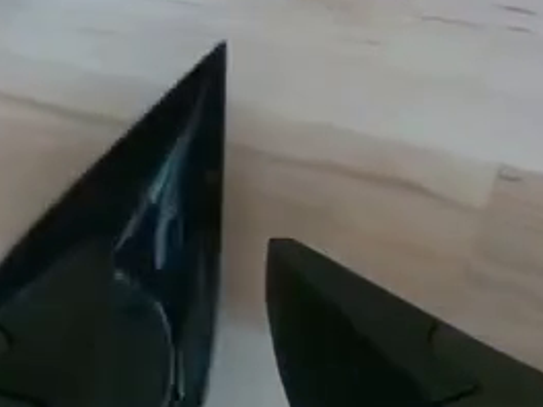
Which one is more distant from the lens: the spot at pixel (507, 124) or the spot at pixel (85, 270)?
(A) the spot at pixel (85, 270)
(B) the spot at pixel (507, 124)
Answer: B
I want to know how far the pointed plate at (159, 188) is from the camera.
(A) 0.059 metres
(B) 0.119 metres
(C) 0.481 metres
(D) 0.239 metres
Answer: B
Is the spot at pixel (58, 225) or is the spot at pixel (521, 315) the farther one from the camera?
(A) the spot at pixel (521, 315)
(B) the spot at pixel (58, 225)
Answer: A
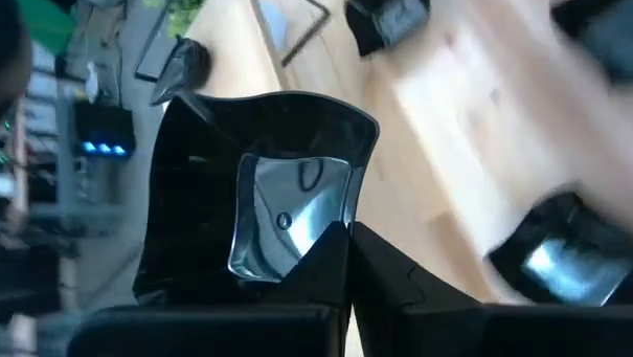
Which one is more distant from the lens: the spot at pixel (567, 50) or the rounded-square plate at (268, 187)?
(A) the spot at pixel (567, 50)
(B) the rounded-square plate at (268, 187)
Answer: A
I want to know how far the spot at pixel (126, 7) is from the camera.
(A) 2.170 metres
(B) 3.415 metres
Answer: B
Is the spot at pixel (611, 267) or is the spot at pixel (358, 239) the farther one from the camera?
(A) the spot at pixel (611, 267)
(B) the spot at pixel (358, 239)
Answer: A
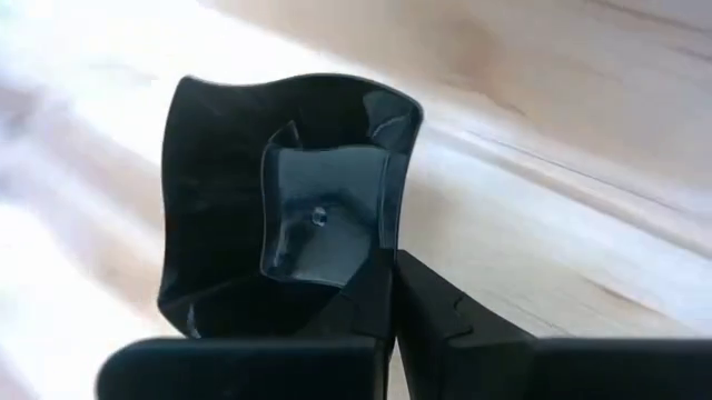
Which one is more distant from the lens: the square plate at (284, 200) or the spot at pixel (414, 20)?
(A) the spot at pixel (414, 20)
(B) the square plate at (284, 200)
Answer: A
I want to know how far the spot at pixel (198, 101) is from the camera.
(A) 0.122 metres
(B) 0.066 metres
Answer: A
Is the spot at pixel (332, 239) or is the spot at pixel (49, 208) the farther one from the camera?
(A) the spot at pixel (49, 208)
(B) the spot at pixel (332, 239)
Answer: A
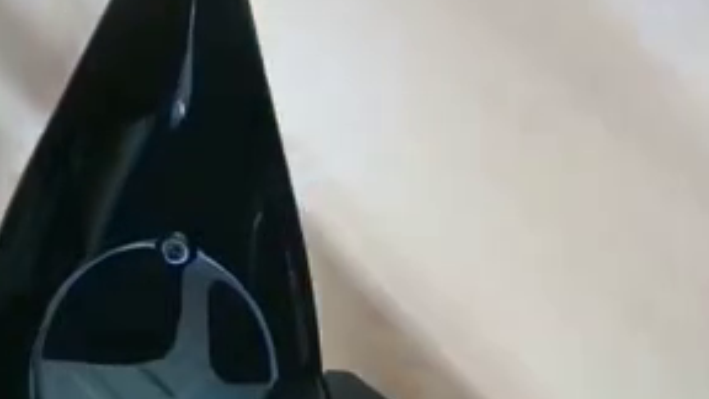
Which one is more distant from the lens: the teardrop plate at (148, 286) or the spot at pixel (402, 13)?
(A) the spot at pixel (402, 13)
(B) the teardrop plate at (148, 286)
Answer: A
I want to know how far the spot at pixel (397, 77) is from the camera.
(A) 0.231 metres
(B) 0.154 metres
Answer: A
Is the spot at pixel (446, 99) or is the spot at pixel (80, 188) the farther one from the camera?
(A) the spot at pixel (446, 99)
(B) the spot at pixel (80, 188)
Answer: A
